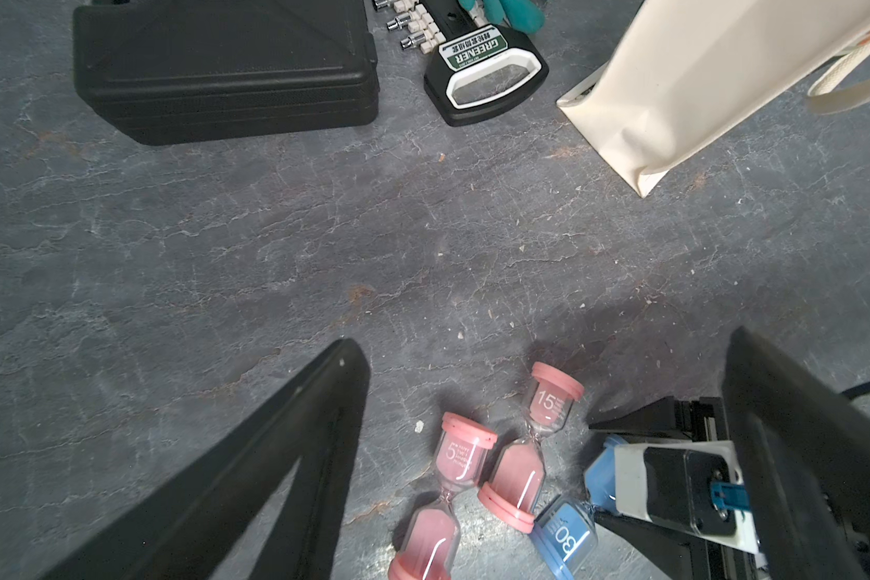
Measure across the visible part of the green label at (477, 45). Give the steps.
Physical size ≈ 6.5 cm
Edges: (445, 59), (502, 36)
Size in pixels = sqrt((502 - 445)^2 + (59 - 36)^2) = 61 px
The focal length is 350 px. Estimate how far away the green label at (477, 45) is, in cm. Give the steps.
Depth = focal length * physical size / size in pixels = 350 * 6.5 / 61 = 37.3 cm
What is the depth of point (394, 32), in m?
0.365
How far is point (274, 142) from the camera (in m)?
0.318
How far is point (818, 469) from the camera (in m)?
0.065
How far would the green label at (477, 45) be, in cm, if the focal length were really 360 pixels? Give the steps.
Depth = focal length * physical size / size in pixels = 360 * 6.5 / 61 = 38.4 cm
